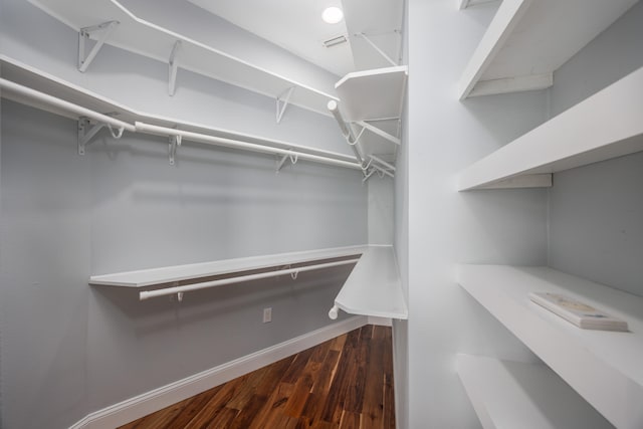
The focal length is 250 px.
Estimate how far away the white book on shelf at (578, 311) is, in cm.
37.8
